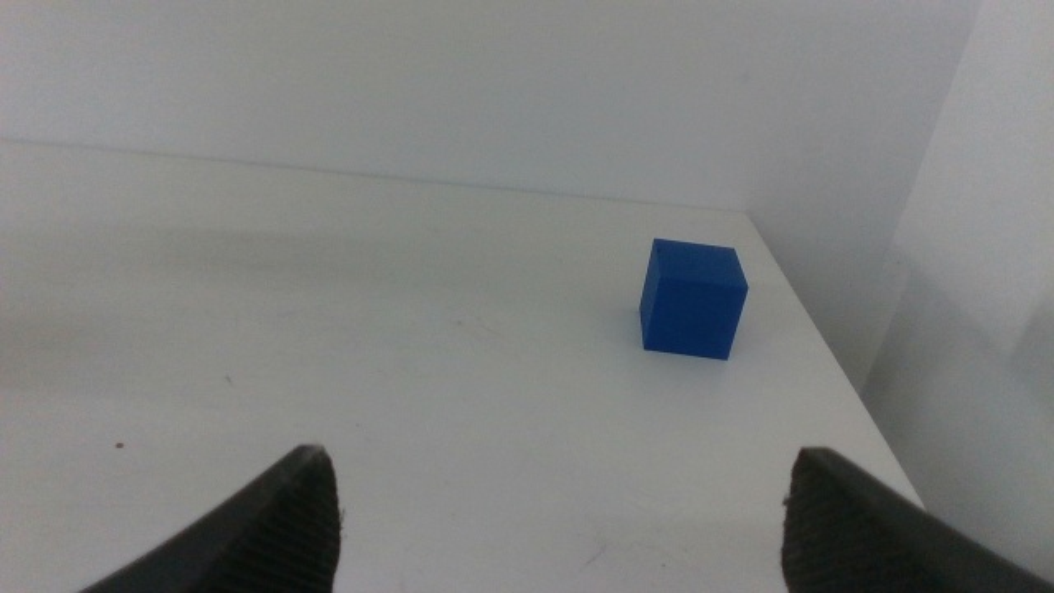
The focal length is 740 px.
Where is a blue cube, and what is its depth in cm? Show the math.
Pixel: (694, 298)
Opposite edges: (686, 353), (700, 243)
Span in pixels = sqrt((700 - 686)^2 + (353 - 243)^2) = 111 px
Physical span ≈ 6.9 cm
Depth = focal length * physical span / span in pixels = 740 * 6.9 / 111 = 46.0 cm
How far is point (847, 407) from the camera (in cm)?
43.2
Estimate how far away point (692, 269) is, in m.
0.438
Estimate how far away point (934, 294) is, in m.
0.619
